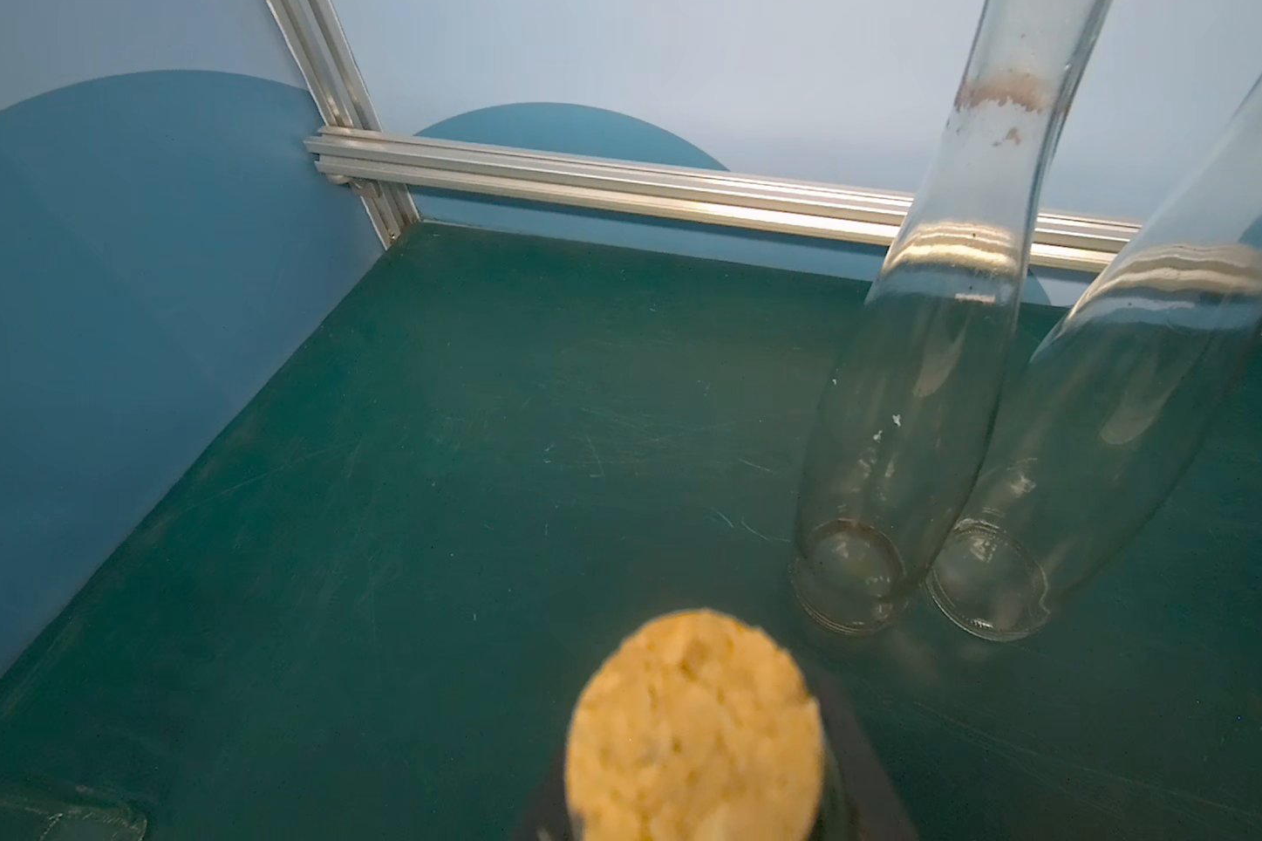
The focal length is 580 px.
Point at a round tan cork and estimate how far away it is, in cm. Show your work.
Pixel: (696, 719)
Endpoints: (570, 725), (820, 725)
Span in pixels = 820 - 570 = 250 px
True span ≈ 3.1 cm
Depth = focal length · true span / span in pixels = 580 · 3.1 / 250 = 7.2 cm
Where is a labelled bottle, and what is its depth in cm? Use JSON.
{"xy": [1115, 399], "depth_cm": 20.5}
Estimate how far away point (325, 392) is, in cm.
45.0
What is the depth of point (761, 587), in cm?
34.7
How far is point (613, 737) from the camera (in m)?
0.071
